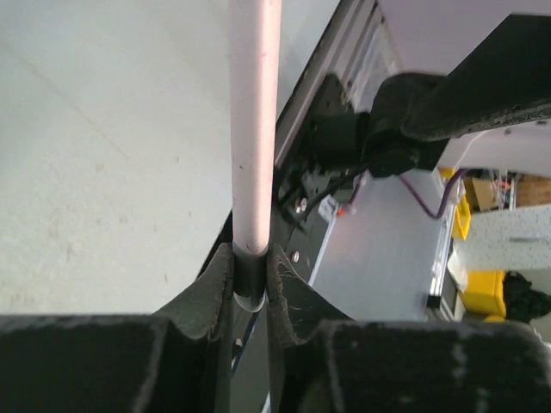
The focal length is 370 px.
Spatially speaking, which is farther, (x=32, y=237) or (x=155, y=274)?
(x=155, y=274)

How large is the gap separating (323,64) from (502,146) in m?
0.225

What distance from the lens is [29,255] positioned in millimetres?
206

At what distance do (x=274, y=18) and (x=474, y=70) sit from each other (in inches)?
3.82

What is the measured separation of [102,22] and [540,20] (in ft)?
0.804

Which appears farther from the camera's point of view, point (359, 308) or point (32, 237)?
point (359, 308)

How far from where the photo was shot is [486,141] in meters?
0.319

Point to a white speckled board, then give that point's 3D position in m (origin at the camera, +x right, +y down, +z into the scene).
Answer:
(531, 237), at (2.407, 0.288, 3.574)

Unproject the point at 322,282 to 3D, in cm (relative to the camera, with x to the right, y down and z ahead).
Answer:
(5.5, 9.1, 44.5)

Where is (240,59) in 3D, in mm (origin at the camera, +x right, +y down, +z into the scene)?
(-9, -36, 89)

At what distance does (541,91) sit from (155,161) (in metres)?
0.231

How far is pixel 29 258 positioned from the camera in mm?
206

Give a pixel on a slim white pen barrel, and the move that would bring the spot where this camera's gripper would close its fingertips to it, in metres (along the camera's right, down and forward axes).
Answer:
[255,129], offset (0.004, -0.039, -0.050)

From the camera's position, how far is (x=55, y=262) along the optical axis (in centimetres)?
21.7

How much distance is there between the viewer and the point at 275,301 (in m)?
0.088

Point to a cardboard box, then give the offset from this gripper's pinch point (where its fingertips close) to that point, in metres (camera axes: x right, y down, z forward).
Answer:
[482,191], offset (2.005, -0.163, 3.505)

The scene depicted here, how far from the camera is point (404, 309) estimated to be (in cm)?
64.3

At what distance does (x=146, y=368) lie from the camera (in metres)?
0.032

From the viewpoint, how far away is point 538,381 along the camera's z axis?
32 millimetres

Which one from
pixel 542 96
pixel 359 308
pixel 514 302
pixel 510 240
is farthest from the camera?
pixel 514 302
